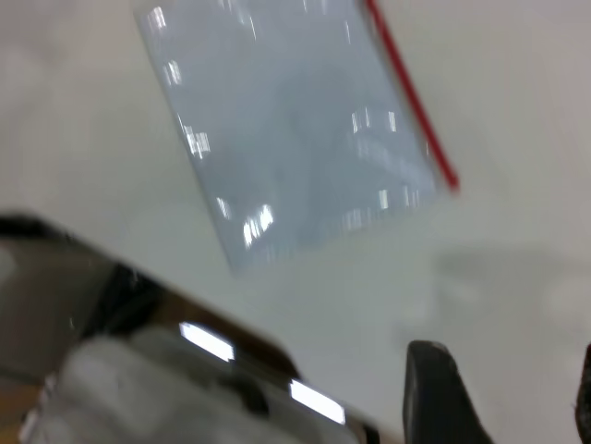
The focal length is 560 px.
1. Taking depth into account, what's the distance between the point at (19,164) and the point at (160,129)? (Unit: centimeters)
I'd say 17.1 centimeters.
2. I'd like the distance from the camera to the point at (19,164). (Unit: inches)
Roughly 24.9 inches from the viewpoint.
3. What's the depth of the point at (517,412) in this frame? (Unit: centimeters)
Estimated at 51.1 centimeters.
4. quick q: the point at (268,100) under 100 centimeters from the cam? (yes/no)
yes
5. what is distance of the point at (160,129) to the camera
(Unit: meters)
About 0.597 meters.
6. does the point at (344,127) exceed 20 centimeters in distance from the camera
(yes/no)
yes
